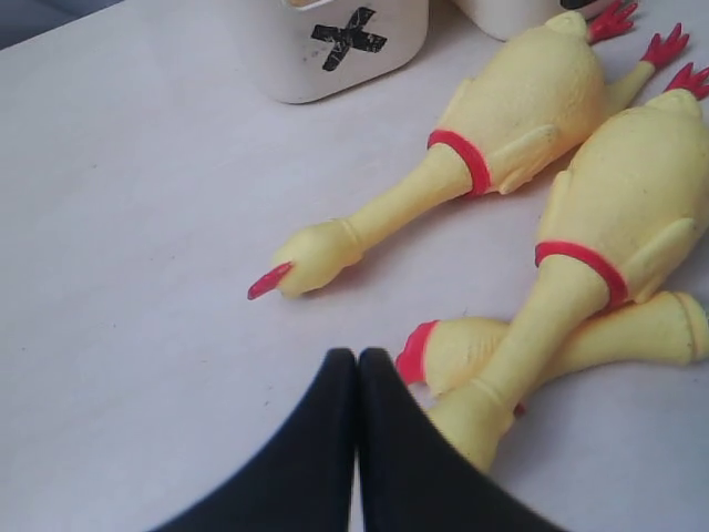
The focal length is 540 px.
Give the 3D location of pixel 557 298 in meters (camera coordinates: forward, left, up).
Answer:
(0.286, -0.107, -0.030)

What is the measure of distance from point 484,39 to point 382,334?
10.88 inches

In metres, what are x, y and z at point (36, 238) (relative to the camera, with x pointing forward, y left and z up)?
(0.429, 0.247, 0.001)

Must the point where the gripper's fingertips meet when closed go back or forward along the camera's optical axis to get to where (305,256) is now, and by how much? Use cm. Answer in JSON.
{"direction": "forward", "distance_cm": 20.2}

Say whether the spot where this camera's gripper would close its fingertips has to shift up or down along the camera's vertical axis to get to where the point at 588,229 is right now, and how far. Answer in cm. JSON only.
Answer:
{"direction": "up", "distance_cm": 3.8}

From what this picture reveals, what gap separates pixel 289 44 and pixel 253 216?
0.128 meters

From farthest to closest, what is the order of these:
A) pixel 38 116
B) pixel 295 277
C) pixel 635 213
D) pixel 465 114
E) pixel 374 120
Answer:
pixel 38 116 → pixel 374 120 → pixel 465 114 → pixel 295 277 → pixel 635 213

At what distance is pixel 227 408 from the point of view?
0.339 meters

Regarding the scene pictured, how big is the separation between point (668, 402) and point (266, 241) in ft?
0.885

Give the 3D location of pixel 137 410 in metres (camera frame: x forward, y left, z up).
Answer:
(0.347, 0.135, -0.107)

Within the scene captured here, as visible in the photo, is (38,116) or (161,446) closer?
(161,446)

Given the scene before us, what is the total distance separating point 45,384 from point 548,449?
318mm

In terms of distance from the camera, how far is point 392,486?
0.223 ft

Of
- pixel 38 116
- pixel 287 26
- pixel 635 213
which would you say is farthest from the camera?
pixel 38 116

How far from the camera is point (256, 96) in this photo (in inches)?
18.62

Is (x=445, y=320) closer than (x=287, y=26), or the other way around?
(x=445, y=320)

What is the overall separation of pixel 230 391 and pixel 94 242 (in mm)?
170

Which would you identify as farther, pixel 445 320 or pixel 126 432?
pixel 126 432

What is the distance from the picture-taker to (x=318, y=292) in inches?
14.54

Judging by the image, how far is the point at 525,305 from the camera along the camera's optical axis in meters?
0.294

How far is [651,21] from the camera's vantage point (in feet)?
1.479

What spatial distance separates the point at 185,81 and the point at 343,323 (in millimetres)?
283

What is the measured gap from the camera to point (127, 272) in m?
0.401

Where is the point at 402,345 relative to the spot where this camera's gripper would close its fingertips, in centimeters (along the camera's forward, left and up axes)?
(22.3, -3.0, -3.4)

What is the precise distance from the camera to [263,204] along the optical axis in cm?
41.4

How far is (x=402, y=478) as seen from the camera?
0.229ft

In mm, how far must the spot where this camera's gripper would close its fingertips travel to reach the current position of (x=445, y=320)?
202
